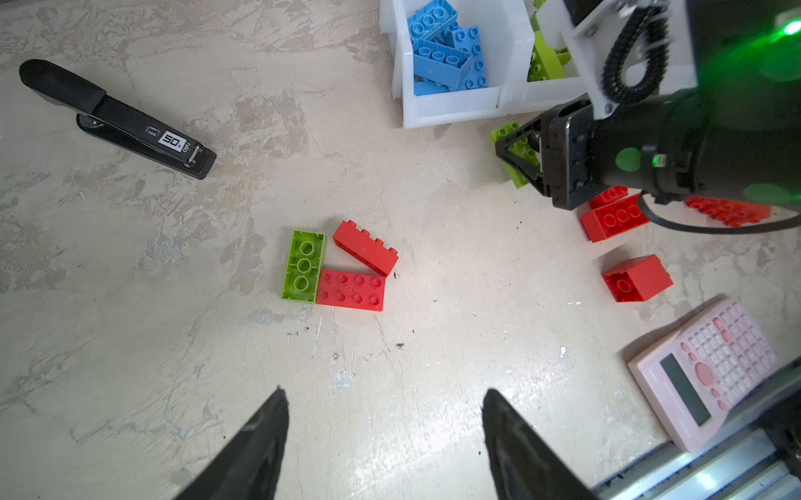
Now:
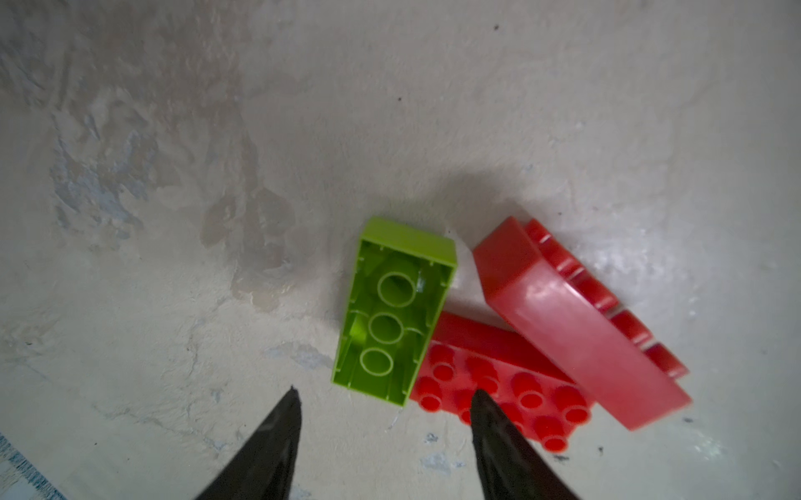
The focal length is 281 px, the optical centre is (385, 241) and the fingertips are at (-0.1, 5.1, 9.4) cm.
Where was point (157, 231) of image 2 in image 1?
[196, 261]
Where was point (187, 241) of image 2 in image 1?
[211, 263]
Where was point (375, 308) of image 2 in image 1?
[300, 257]
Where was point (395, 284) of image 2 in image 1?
[306, 245]
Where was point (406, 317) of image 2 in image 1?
[310, 259]
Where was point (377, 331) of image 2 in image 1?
[301, 268]
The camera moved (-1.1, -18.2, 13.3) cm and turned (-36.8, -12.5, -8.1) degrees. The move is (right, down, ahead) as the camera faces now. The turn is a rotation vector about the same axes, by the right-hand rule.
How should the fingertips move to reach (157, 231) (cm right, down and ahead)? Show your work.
In image 1: (196, 261)
Lens distortion: small
With the camera's turn undone = (196, 261) rotated by (36.8, 12.5, 8.1) degrees = (261, 43)
Shift in y = 43 - 231 = -188 px
Pixels from centre = 43 - 241 = -198 px
Depth = (focal length * move down - pixels from centre * move ahead) / shift = (281 * (-18.2) - (-198) * 13.3) / (-188) = (-5114.2 - (-2633.4)) / (-188) = -2480.8 / (-188) = 13.2 cm
Right of the camera = (x - centre x) * depth / focal length = (157 - 385) * 13.2 / 281 = -10.7 cm
Down from the camera = (y - centre y) * depth / focal length = (231 - 241) * 13.2 / 281 = -0.5 cm
From the fingertips = (right, down, depth) - fingertips = (-10.7, -0.5, 13.2) - (-0.1, 5.1, 9.4) = (-10.6, -5.6, 3.8) cm
Between the fingers? no
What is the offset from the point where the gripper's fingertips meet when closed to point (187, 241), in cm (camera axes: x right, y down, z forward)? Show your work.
In image 1: (211, 263)
Lens distortion: small
With the camera's turn undone = (211, 263) rotated by (36.8, 12.5, 8.1) degrees = (276, 47)
Shift in y = 47 - 241 = -194 px
Pixels from centre = 47 - 241 = -194 px
Depth = (focal length * move down - pixels from centre * move ahead) / shift = (281 * (-18.2) - (-194) * 13.3) / (-194) = (-5114.2 - (-2580.2)) / (-194) = -2534 / (-194) = 13.1 cm
Right of the camera = (x - centre x) * depth / focal length = (187 - 385) * 13.1 / 281 = -9.2 cm
Down from the camera = (y - centre y) * depth / focal length = (241 - 241) * 13.1 / 281 = 0.0 cm
From the fingertips = (right, down, depth) - fingertips = (-9.2, 0.0, 13.1) - (-0.1, 5.1, 9.4) = (-9.1, -5.1, 3.7) cm
Between the fingers? no
